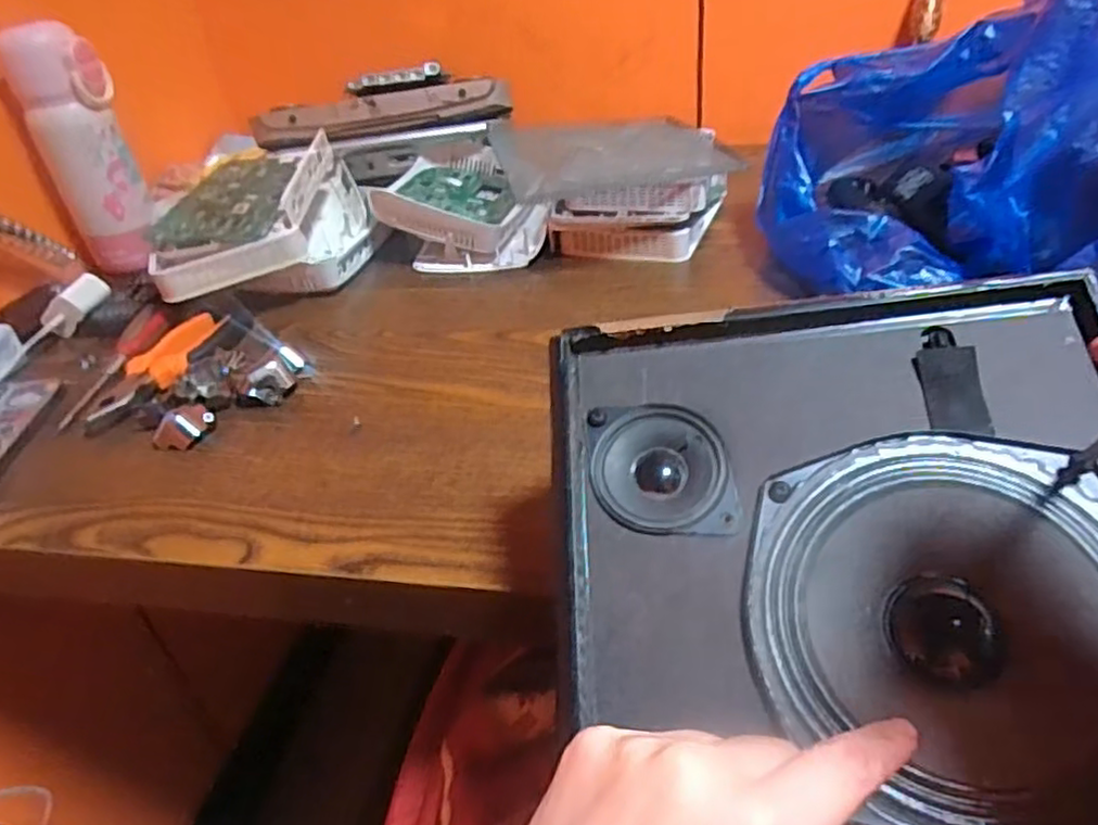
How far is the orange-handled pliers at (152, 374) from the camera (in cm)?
52.0
